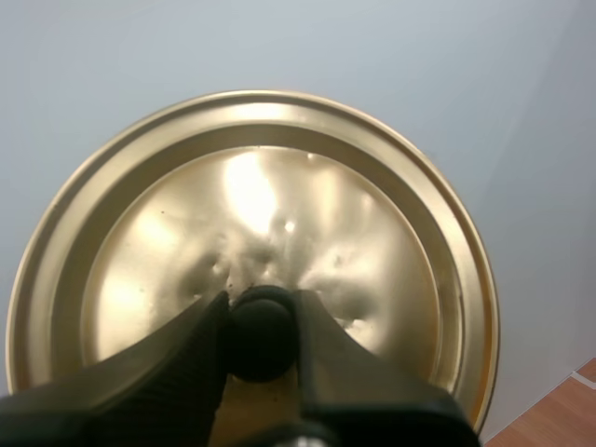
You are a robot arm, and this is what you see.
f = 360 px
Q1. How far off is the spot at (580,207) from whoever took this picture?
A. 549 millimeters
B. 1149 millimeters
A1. A. 549 millimeters

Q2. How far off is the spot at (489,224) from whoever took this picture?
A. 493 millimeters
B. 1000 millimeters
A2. A. 493 millimeters

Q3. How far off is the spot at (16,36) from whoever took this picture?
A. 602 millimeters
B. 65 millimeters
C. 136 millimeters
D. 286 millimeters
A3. D. 286 millimeters

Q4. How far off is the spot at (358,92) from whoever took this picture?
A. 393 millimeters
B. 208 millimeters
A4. A. 393 millimeters

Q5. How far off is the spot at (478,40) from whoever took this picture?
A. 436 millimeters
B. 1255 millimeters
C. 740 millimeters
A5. A. 436 millimeters

